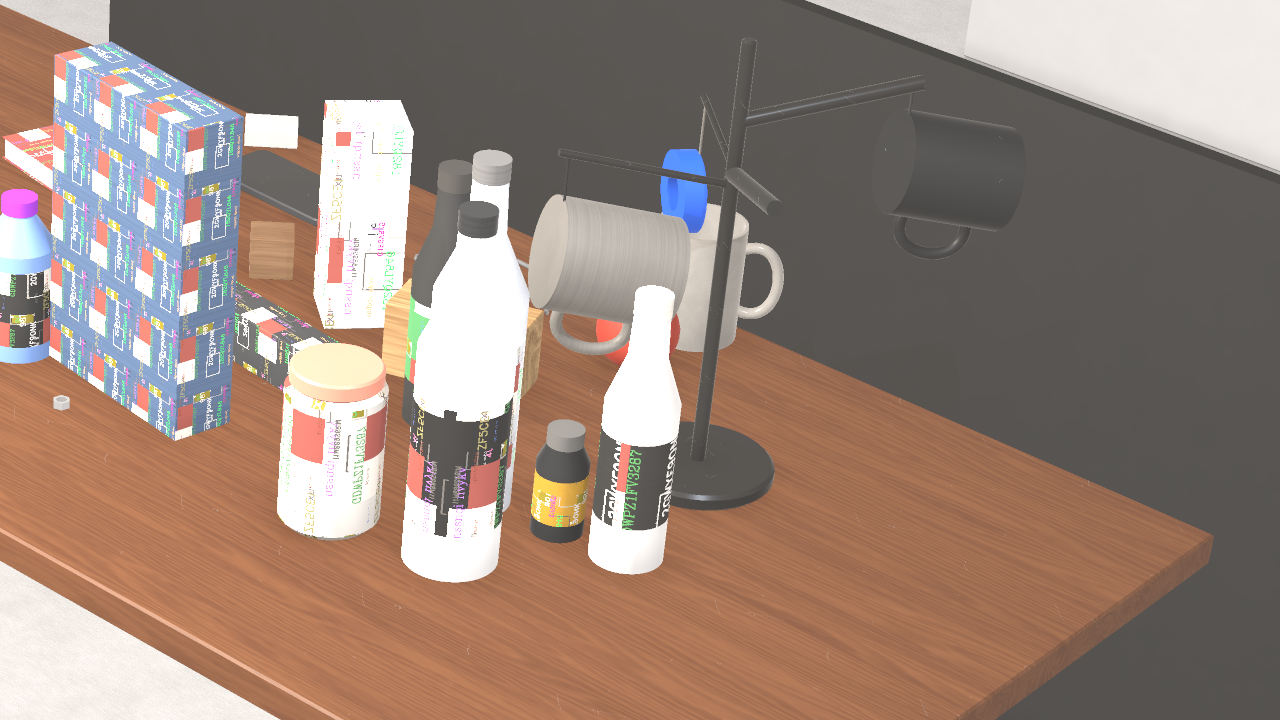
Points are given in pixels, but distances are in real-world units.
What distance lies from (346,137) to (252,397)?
23.8cm

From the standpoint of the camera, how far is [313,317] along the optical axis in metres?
2.855

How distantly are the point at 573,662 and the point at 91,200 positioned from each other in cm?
58.2

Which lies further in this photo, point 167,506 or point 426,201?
point 426,201

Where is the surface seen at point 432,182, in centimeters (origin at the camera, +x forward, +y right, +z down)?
(359.3, -23.2, -19.8)

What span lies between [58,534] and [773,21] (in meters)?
1.052

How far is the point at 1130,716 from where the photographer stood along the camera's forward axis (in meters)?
3.219

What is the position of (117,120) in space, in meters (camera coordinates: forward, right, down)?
(2.573, -0.418, -0.192)

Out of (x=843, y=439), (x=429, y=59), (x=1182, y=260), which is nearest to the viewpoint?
(x=843, y=439)

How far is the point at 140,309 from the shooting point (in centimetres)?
262.0

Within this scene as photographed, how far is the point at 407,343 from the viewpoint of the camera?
267.8 cm

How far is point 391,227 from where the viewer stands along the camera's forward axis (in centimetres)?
280.4

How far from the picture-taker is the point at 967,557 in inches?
102.23

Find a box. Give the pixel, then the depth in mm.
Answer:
(361, 211), 2790 mm

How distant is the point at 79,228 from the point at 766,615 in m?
0.661

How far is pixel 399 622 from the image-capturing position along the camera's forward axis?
242.6 cm

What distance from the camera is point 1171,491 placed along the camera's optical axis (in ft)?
10.179

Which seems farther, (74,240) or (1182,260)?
(1182,260)
